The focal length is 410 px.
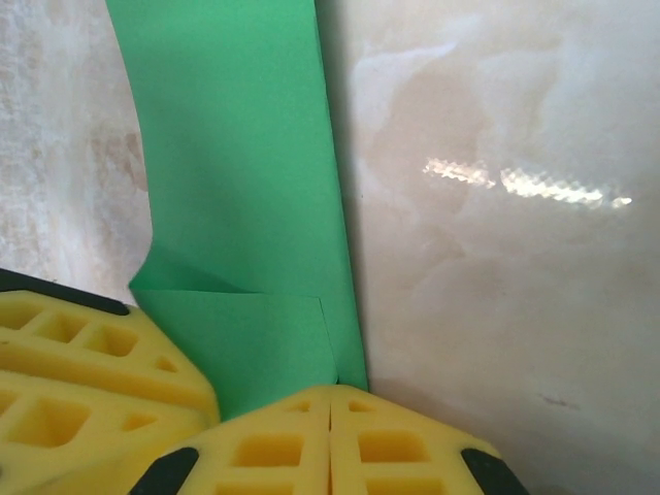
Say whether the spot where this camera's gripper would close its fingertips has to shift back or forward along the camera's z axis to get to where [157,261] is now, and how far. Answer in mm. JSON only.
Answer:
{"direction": "forward", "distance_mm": 43}

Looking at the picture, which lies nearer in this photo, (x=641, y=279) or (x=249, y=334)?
(x=641, y=279)

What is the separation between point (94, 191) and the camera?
0.591 ft

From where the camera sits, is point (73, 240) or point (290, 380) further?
point (73, 240)

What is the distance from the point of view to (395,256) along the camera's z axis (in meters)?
0.080

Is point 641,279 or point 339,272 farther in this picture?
point 339,272

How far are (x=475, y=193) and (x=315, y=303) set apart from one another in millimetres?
42

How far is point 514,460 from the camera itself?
0.069 m

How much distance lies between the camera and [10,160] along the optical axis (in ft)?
0.896

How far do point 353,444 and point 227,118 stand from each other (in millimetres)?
79

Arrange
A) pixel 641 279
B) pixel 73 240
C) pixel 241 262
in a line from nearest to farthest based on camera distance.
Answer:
1. pixel 641 279
2. pixel 241 262
3. pixel 73 240

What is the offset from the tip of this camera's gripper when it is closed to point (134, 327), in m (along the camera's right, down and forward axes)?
(-0.050, -0.016, 0.008)

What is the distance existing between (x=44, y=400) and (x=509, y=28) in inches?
4.06

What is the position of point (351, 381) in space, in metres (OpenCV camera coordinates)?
(0.005, 0.029, 0.089)

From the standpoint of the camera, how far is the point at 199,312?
0.365 feet

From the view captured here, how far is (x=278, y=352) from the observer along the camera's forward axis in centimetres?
10.1

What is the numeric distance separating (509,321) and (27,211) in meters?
0.301

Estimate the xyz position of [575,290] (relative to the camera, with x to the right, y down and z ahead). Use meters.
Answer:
(0.037, 0.006, 0.060)

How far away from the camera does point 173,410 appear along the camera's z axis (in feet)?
0.273

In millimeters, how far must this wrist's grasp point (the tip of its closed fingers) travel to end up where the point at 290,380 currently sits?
13

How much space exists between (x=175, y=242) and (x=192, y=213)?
1.5 cm

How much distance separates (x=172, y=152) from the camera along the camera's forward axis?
12.2cm

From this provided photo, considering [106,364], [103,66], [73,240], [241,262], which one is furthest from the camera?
[73,240]

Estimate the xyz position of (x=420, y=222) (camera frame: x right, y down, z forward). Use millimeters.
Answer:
(17, -6, 76)

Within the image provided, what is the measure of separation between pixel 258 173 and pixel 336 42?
1.32 inches

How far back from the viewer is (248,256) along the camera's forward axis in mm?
105

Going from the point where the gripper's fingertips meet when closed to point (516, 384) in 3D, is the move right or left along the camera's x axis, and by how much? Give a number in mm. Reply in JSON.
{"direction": "right", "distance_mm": 30}
